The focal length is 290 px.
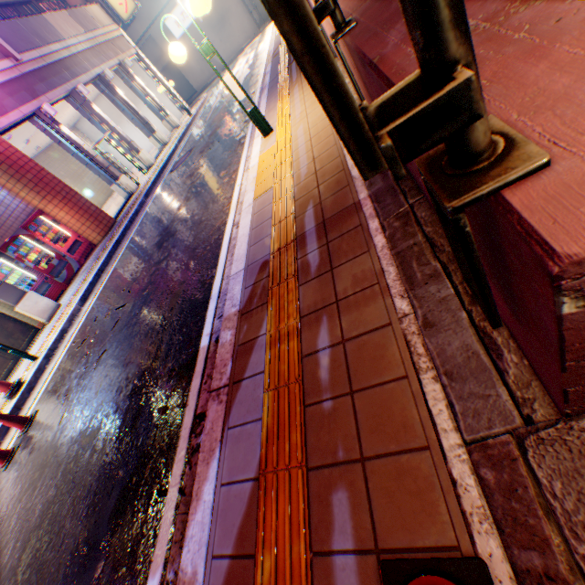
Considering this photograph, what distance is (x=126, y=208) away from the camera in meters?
12.7

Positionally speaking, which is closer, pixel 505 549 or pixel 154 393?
pixel 505 549

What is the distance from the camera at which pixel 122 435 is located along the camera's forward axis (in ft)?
10.9

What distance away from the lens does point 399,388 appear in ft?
5.07

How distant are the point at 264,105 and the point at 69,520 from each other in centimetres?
849

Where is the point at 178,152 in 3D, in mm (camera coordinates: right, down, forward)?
(-5575, -6873, 14328)

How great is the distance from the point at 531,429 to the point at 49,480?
5.19m

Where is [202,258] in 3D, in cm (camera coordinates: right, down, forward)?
(-148, -56, 482)

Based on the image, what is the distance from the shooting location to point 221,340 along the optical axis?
9.14ft

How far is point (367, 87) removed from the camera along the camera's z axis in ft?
7.36

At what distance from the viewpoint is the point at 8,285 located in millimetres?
8242

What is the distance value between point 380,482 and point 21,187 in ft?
44.8

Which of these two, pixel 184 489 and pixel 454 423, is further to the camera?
pixel 184 489

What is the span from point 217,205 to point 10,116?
10.4 metres

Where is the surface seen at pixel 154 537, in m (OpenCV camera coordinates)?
(-1.06, 1.88, 2.25)

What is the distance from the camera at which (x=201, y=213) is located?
6.27 m

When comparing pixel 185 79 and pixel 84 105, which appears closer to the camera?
pixel 84 105

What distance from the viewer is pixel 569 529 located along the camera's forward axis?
0.92 metres

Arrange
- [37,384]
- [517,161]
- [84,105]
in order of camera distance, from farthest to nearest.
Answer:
[84,105], [37,384], [517,161]

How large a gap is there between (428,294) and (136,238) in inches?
367

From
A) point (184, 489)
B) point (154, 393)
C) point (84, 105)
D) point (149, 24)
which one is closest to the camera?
point (184, 489)

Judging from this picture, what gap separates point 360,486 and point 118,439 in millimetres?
3090

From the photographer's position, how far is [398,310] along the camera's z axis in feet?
5.93
